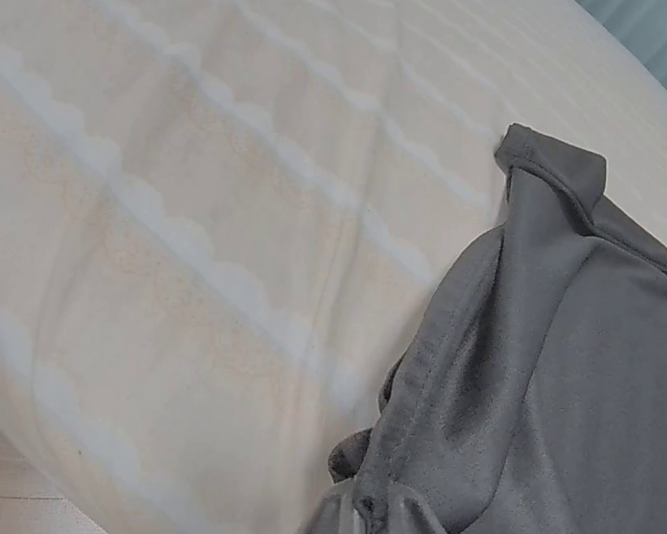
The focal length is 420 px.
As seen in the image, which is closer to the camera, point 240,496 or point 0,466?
point 240,496

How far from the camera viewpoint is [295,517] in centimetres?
13.1

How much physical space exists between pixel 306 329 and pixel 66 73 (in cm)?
17.4

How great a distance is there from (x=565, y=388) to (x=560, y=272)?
68 mm

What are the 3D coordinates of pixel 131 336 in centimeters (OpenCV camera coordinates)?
(-7.3, 2.4, 14.4)

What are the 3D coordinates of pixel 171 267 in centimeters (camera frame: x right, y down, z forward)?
(-6.4, 0.0, 16.0)

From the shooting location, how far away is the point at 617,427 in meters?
0.198

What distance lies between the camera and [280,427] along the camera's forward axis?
0.145m

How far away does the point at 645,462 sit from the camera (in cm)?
19.1

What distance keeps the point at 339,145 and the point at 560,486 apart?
0.674 ft

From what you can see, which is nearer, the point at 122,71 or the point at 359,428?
the point at 359,428

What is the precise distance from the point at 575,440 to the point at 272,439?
0.151 metres

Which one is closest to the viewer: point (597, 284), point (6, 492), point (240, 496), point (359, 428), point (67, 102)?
point (240, 496)

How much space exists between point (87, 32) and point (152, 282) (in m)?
0.159

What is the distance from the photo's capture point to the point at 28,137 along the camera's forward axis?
0.527 ft

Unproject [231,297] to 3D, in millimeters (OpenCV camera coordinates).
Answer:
(-40, 12, 164)

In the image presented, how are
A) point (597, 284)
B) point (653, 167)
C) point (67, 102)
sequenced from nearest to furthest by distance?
point (67, 102) < point (597, 284) < point (653, 167)

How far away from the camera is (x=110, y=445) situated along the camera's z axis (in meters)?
0.128

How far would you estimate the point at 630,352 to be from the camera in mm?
238

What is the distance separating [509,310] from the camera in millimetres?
186

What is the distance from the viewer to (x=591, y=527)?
15.7 centimetres

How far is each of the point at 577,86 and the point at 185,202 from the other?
53.3 centimetres
